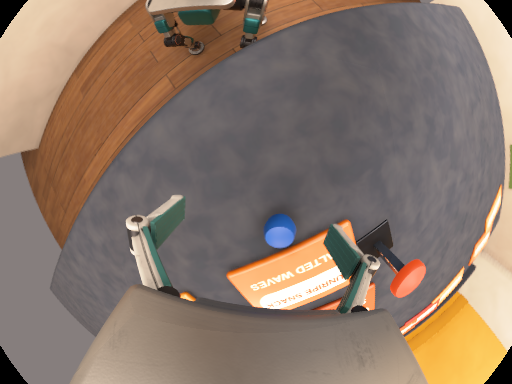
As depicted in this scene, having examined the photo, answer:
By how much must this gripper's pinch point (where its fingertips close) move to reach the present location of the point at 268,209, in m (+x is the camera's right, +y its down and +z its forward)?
(0.015, -0.006, 0.071)

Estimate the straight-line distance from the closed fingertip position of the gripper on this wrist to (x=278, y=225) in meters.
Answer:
0.050

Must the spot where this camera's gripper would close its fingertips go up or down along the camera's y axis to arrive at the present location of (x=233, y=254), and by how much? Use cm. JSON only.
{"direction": "down", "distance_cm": 6.7}

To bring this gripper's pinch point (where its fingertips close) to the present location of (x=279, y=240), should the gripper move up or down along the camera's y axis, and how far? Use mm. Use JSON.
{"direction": "down", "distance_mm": 31}

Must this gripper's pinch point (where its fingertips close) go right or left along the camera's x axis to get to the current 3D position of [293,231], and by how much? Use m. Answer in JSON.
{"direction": "right", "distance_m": 0.044}

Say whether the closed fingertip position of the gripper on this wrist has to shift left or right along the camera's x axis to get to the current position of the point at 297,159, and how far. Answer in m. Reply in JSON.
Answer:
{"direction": "right", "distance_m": 0.051}

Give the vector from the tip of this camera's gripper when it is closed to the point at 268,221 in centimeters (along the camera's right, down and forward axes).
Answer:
(1.4, 0.8, 5.4)

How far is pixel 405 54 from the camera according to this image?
16.3 cm

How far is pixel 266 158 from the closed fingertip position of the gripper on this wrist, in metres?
0.088

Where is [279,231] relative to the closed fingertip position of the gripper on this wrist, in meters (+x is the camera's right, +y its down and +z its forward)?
(0.026, 0.018, 0.042)

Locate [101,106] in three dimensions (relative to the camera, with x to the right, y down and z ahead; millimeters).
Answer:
(-1139, -631, 869)

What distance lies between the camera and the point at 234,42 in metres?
0.789

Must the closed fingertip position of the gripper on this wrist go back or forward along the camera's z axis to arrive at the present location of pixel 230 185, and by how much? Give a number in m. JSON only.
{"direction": "forward", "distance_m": 0.062}

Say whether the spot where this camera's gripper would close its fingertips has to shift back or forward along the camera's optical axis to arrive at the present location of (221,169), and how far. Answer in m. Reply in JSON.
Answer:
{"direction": "forward", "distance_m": 0.056}

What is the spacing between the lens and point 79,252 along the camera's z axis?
284mm

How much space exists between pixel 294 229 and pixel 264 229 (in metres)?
0.038

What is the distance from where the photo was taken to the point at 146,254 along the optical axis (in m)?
0.079

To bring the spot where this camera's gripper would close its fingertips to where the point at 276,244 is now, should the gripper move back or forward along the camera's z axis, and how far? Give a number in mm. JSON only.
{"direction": "forward", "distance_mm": 52}

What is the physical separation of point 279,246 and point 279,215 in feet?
0.133

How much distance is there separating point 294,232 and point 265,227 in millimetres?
37
